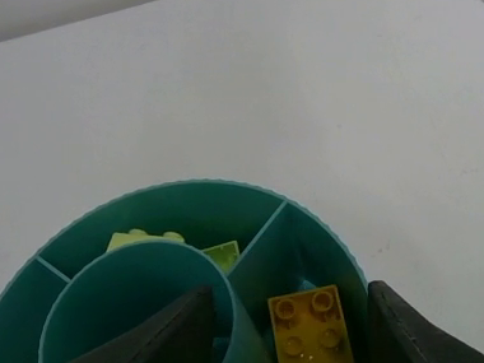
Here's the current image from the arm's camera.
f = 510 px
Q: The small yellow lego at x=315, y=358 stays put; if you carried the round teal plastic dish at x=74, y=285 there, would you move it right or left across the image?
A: Right.
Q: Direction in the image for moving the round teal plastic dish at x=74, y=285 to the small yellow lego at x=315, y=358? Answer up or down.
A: Down.
